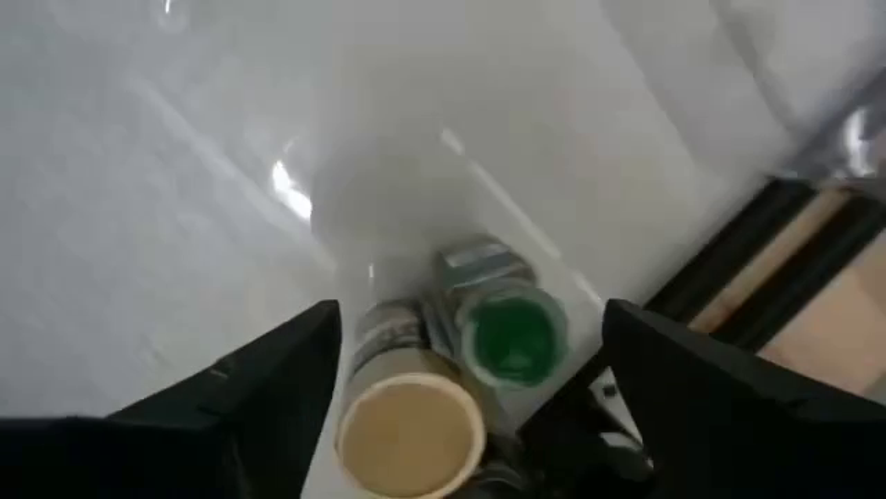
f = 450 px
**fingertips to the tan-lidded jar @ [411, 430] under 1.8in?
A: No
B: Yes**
A

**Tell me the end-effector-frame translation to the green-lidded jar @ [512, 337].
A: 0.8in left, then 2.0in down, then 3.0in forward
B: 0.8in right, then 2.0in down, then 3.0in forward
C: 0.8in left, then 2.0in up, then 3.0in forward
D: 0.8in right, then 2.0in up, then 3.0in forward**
B

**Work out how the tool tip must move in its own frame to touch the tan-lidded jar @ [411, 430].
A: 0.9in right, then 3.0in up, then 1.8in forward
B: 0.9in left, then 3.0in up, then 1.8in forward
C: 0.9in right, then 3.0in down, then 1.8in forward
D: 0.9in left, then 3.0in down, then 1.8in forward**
D

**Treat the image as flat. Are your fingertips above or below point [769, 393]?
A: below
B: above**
B

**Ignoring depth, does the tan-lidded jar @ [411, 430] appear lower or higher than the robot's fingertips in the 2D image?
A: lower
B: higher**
A

